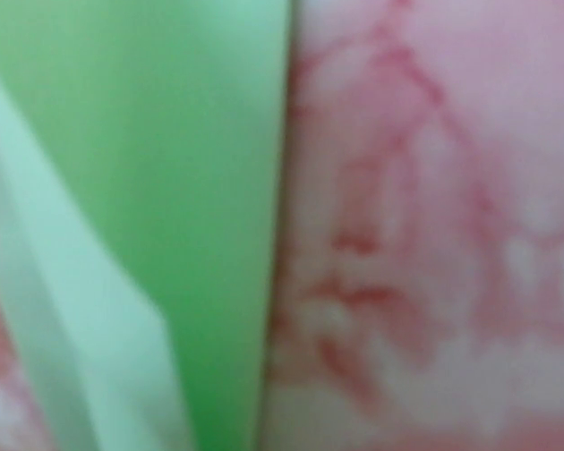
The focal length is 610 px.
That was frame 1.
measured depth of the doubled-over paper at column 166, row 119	99 millimetres
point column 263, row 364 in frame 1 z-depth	91 millimetres
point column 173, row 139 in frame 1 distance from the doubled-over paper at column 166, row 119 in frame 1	4 millimetres
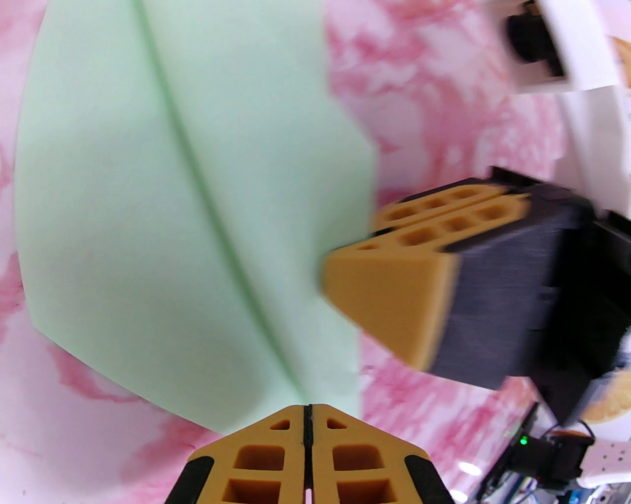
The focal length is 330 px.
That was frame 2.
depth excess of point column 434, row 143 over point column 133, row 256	71 millimetres
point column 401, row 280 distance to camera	81 millimetres
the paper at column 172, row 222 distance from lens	82 millimetres
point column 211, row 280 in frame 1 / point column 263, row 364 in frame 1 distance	16 millimetres
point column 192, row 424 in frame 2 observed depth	88 millimetres
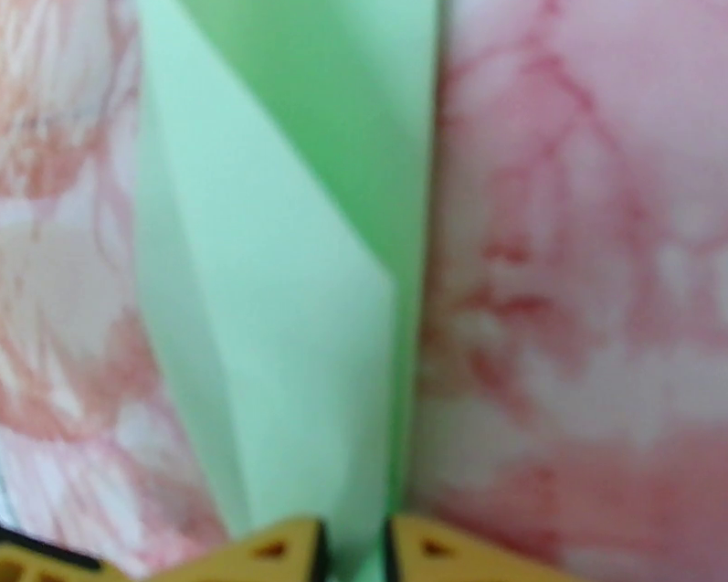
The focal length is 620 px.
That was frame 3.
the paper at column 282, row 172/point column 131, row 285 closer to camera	The paper at column 282, row 172
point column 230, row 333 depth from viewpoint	130 millimetres
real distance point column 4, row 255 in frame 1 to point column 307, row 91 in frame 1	106 millimetres
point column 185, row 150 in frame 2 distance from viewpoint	82 millimetres
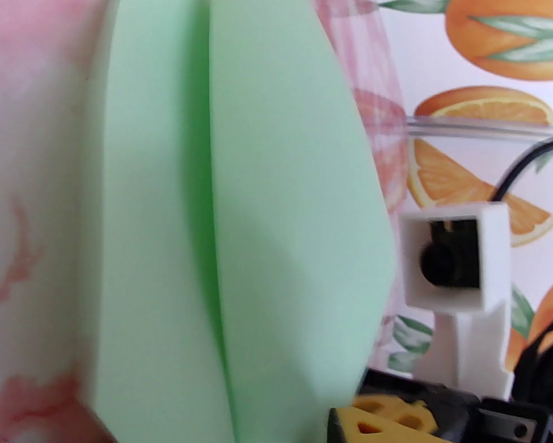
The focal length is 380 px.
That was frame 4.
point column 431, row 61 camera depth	514 millimetres
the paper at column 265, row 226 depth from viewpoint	79 millimetres
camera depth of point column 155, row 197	71 millimetres
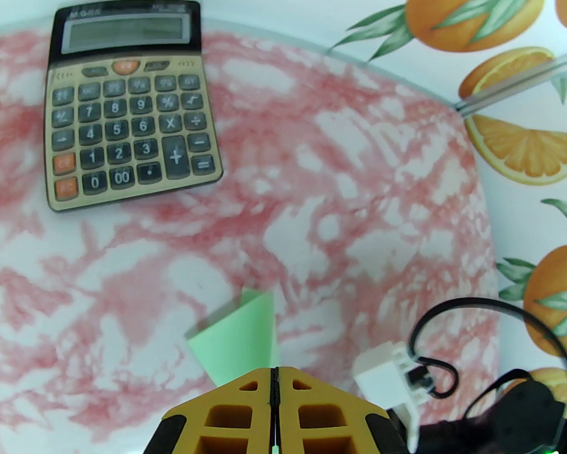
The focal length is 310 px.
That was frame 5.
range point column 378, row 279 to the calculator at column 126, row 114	301 millimetres
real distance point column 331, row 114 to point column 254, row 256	196 millimetres
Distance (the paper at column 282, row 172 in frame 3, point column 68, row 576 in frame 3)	102 millimetres
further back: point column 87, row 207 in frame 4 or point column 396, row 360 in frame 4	Point column 396, row 360 in frame 4
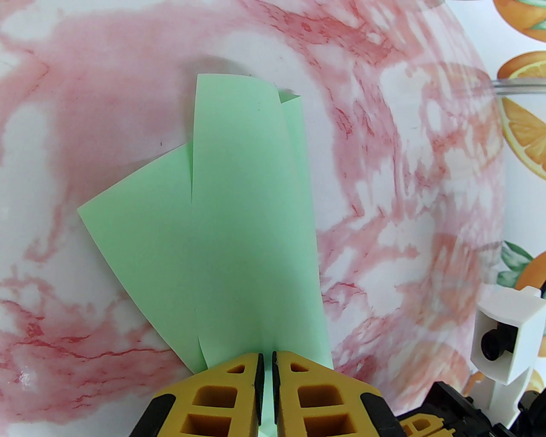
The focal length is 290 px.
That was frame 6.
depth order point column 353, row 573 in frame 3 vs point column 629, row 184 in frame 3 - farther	Point column 353, row 573 in frame 3
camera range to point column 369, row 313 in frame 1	78 millimetres
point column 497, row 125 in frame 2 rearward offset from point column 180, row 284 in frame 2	115 millimetres
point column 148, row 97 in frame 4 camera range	70 millimetres
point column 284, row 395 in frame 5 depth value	72 millimetres
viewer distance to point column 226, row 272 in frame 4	78 millimetres
